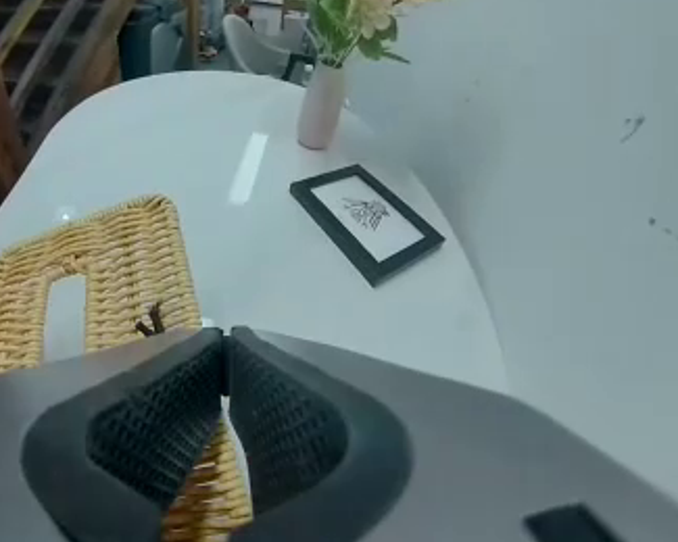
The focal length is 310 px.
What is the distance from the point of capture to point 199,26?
203.5 cm

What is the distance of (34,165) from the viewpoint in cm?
27.6

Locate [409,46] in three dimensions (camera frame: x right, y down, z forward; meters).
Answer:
(0.172, -0.426, 0.550)

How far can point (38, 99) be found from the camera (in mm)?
851

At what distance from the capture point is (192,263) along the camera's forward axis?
28.6 cm

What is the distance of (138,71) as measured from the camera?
4.967ft

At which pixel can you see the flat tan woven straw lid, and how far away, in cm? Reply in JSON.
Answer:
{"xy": [76, 284], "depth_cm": 23.0}

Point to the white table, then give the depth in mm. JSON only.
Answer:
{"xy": [240, 138], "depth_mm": 433}

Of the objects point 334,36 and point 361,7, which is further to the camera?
point 334,36

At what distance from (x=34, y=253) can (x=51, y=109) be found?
4.850 ft

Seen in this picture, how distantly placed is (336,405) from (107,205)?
35.0 centimetres

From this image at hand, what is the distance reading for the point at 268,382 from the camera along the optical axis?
8.7cm

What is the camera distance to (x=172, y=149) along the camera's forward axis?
37.6cm

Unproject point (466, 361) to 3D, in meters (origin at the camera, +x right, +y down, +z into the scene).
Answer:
(0.119, 0.086, 0.313)

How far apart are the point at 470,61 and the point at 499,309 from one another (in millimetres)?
332

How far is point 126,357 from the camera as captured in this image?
0.071 meters

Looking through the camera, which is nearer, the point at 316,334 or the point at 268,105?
the point at 316,334

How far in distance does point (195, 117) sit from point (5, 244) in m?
0.350

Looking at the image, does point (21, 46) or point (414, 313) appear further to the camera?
point (21, 46)
